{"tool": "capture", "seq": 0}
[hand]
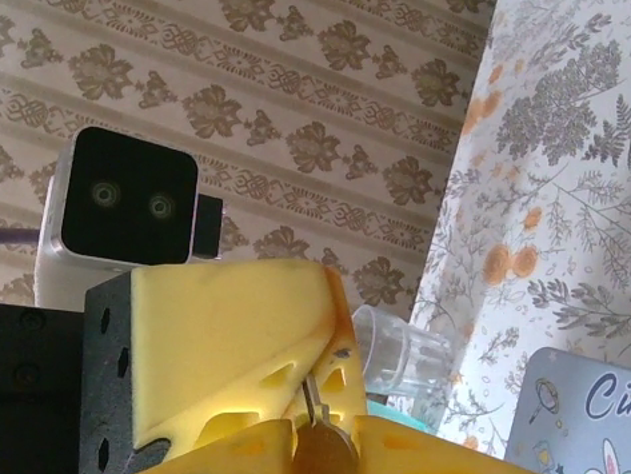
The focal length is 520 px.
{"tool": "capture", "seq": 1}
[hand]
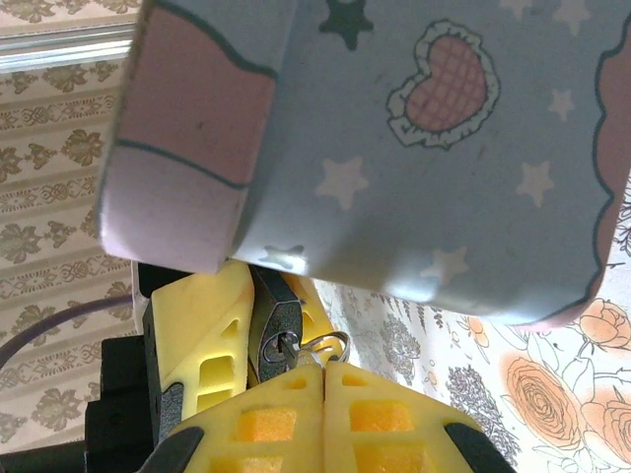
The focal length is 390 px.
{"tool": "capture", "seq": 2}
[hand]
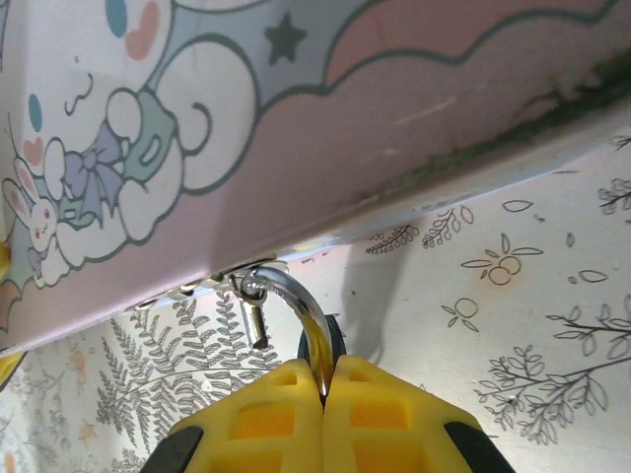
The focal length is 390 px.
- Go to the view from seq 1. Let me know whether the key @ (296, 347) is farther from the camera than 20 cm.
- No.
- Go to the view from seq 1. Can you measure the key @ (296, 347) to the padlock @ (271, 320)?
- 1.5 cm.
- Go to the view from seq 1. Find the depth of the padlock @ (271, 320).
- 10.6 cm.
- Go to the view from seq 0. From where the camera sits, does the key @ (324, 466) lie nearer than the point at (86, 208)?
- Yes.
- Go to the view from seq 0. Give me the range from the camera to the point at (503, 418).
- 40.8 cm.
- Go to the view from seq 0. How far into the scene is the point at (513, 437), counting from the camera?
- 28.6 cm.
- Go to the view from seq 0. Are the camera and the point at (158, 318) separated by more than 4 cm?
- Yes.
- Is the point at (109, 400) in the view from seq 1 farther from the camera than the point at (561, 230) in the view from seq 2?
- Yes.
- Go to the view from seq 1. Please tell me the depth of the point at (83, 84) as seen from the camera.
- 69.6 cm.
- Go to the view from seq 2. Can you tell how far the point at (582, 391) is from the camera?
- 9.3 cm.
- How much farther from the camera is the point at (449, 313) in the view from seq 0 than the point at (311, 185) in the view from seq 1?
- 47.5 cm.
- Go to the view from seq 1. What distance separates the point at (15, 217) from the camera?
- 64.6 cm.
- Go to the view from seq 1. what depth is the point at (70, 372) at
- 63.2 cm.
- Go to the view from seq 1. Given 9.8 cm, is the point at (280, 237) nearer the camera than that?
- Yes.
